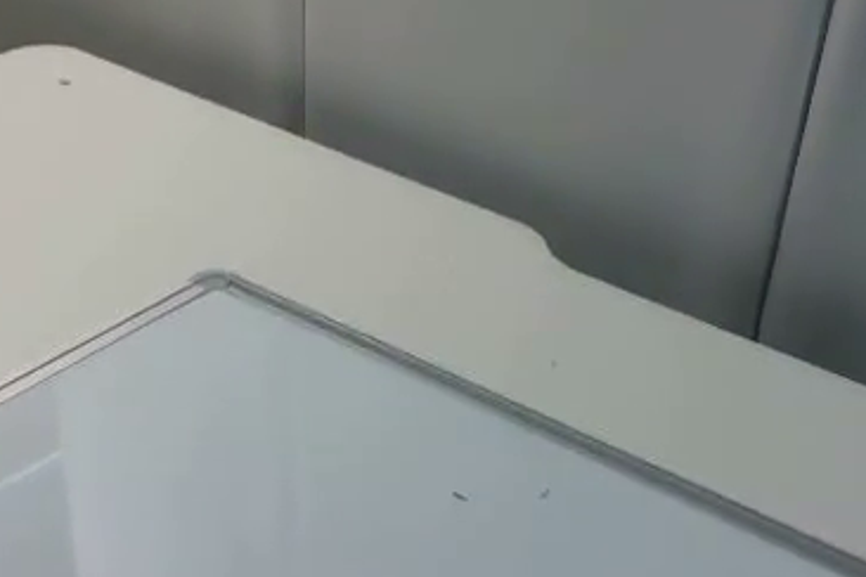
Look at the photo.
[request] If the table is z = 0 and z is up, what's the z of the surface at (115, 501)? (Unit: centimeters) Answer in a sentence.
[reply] The surface at (115, 501) is 0.0 cm above the table.
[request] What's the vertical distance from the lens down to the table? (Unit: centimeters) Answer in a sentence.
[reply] The camera is 43.7 cm above the table.
